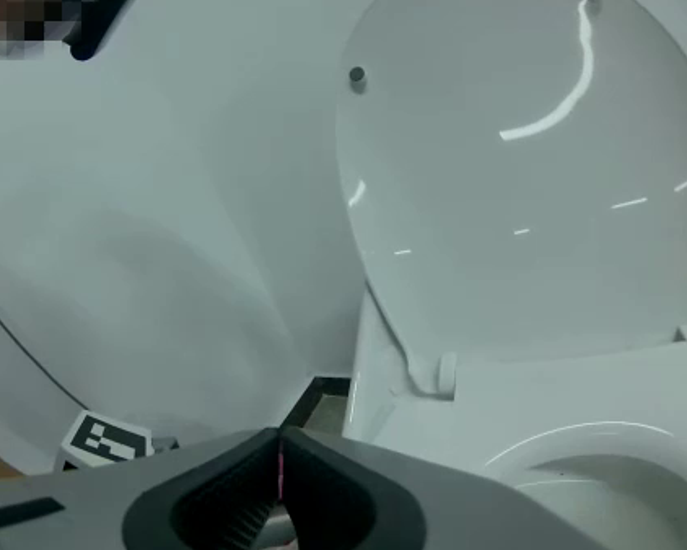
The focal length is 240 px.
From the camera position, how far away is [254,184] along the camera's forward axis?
0.645 meters

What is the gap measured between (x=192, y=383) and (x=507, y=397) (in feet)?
1.987

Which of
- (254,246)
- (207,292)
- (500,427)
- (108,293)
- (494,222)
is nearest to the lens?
(500,427)

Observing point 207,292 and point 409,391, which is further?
point 207,292

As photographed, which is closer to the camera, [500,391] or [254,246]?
[500,391]

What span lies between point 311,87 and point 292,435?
25.35 inches

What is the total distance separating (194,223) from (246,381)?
47.3cm

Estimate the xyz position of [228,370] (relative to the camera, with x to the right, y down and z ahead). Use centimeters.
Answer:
(-30.2, 25.3, 57.1)

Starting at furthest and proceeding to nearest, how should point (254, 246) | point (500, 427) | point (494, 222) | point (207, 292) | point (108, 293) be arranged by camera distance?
point (254, 246)
point (207, 292)
point (108, 293)
point (494, 222)
point (500, 427)

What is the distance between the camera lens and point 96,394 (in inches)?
11.49

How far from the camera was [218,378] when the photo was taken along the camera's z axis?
1.775 ft

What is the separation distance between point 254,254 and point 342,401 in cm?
59.3

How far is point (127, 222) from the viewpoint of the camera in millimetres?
434

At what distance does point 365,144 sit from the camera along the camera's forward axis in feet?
0.755

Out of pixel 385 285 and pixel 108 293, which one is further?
pixel 108 293

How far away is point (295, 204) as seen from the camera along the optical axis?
0.629m

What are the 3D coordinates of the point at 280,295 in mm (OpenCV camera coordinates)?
(-193, 61, 745)

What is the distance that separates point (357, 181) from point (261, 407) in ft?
2.177

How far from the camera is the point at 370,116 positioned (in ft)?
0.721

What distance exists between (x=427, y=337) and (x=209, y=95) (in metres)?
0.818

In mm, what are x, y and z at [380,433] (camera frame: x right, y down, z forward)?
(38, 136, 191)

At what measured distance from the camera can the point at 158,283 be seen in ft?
1.544

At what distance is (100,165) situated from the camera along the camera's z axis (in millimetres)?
390
